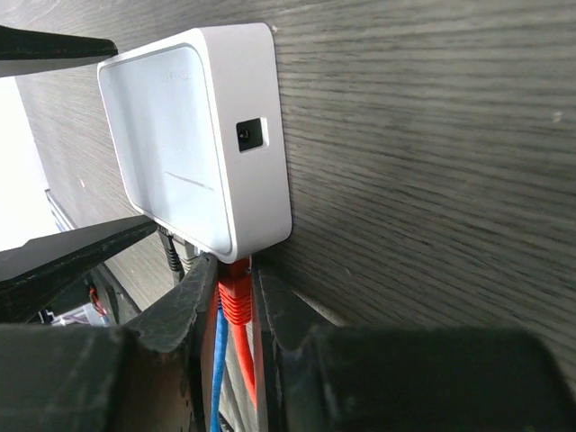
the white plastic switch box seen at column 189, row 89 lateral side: Left
